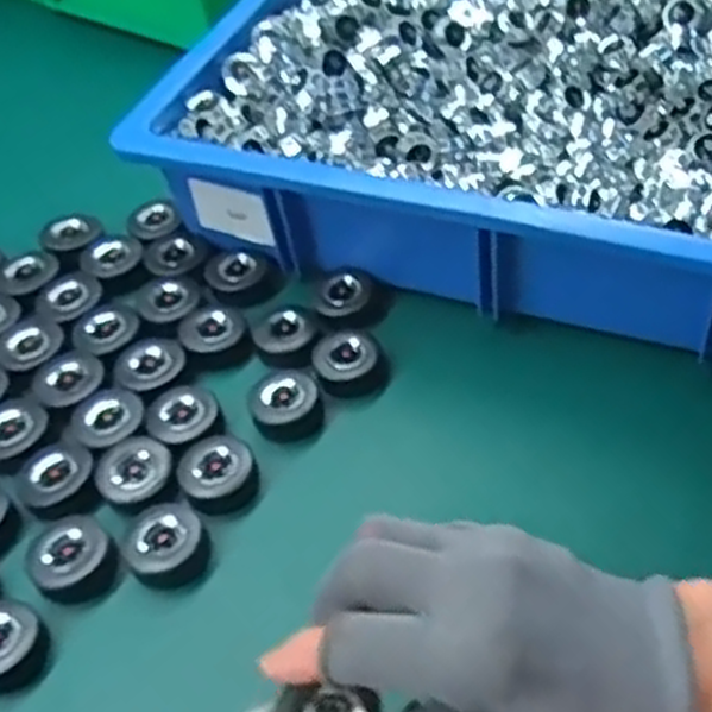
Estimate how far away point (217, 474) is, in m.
0.47
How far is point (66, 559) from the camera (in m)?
0.44
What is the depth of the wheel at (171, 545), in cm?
45.5
